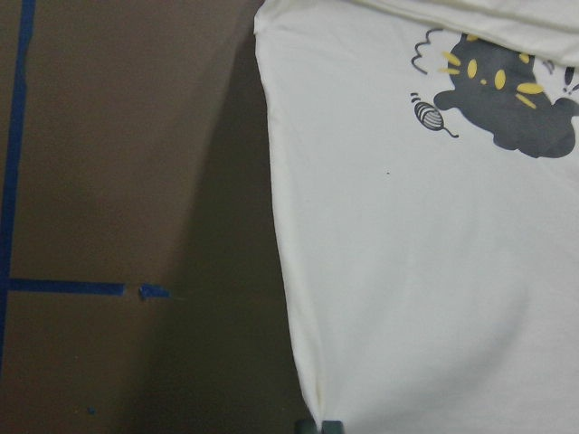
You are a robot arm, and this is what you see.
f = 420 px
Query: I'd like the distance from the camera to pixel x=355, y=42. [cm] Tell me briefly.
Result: The camera is separated from pixel x=355, y=42 by 35.9 cm.
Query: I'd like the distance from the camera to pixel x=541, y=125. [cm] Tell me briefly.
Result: The camera is separated from pixel x=541, y=125 by 38.4 cm.
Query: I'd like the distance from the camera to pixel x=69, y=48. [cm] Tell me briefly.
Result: The camera is separated from pixel x=69, y=48 by 33.8 cm.
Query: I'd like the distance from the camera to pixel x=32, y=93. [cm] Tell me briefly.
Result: The camera is separated from pixel x=32, y=93 by 33.3 cm.
